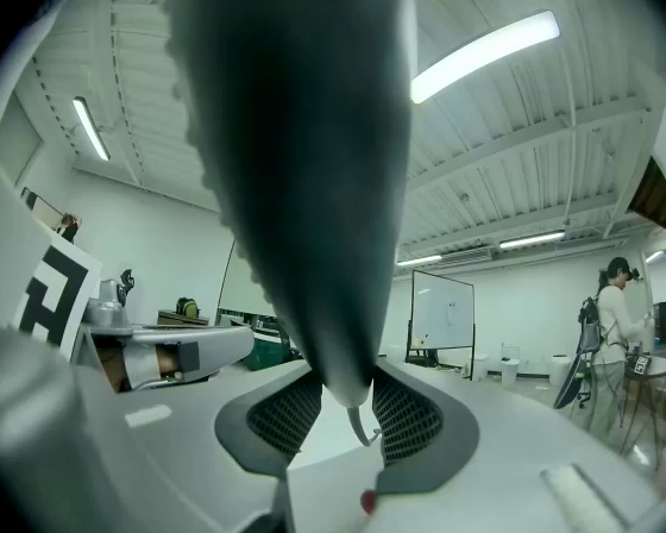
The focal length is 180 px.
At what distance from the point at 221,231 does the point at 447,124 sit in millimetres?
3984

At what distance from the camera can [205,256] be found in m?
3.149

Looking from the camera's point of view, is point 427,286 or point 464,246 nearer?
point 427,286

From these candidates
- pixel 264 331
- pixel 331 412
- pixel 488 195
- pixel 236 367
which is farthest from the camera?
pixel 264 331

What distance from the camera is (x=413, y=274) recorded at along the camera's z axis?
191.5cm

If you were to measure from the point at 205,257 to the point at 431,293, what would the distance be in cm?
385.5

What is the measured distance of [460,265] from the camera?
3.770 metres

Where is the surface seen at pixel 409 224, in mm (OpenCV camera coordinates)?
(1398, -791, 3107)

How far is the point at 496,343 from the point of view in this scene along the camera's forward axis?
111.99 inches

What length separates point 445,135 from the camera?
4.550ft

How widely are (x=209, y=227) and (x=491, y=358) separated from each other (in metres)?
6.564

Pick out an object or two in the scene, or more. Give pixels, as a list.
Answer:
- dark handle [302,192]

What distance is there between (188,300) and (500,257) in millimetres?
6170

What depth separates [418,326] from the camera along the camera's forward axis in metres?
1.758

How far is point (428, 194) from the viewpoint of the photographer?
229.1 cm

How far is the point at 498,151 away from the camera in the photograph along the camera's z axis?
3.787ft

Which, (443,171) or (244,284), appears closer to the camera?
(443,171)

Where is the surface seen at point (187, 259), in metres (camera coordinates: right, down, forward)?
(-2.750, -0.148, 2.952)
